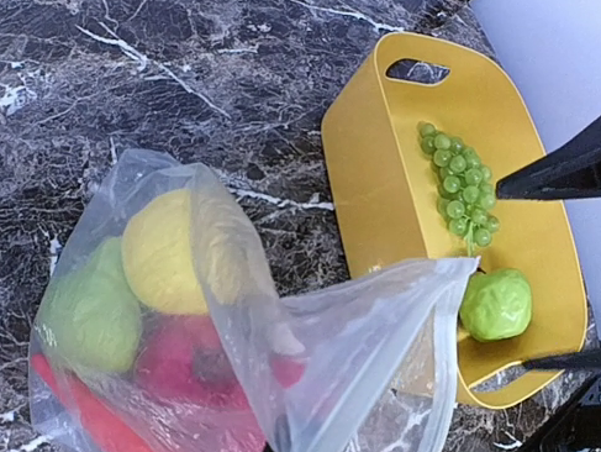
the depth at the spot at pixel x=549, y=293? Give it in metres. Digits only.
Answer:
0.379
Which is the more distant of the spot at pixel x=30, y=294 and the spot at pixel x=175, y=171?
Answer:
spot at pixel x=175, y=171
In this photo, does the spot at pixel x=523, y=71 lie less than 0.4 meters from the point the shot was taken from?
Answer:
nope
Find the distance between the spot at pixel x=562, y=151 and the camera. Give it in metres. Digits only.
Answer:
0.153
